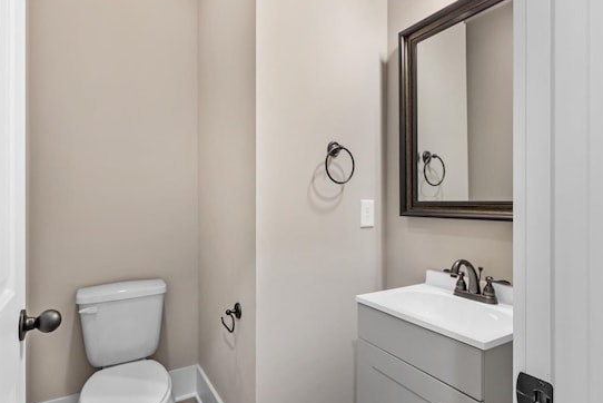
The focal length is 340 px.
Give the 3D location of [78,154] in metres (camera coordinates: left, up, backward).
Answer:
(1.22, 0.26, -1.78)

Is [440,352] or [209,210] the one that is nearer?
[440,352]

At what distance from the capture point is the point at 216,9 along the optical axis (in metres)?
1.80

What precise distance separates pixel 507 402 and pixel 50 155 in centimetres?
219

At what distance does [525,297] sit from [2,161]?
3.16 feet

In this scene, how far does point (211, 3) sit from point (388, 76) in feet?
3.44

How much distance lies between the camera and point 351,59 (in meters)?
1.65

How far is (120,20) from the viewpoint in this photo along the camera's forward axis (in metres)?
1.89

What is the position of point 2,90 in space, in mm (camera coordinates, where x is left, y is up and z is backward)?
(540, 200, -583)

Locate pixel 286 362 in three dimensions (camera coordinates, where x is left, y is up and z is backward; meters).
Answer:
(0.07, -0.70, -1.44)

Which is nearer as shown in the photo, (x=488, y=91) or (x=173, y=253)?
(x=488, y=91)

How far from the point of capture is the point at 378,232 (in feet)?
5.80

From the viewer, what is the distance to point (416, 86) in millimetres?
1615

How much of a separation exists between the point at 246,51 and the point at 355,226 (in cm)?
94

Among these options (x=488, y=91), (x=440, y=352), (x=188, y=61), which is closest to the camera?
(x=440, y=352)

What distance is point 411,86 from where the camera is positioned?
163 centimetres

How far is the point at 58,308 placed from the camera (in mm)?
1715

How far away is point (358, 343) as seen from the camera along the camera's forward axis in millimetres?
1339

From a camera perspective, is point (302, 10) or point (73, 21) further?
point (73, 21)

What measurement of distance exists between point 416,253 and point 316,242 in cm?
49

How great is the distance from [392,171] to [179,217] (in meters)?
1.28

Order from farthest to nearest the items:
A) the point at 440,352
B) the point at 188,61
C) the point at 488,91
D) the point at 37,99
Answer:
the point at 188,61 > the point at 37,99 > the point at 488,91 > the point at 440,352

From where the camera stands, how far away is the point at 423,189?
1.60m
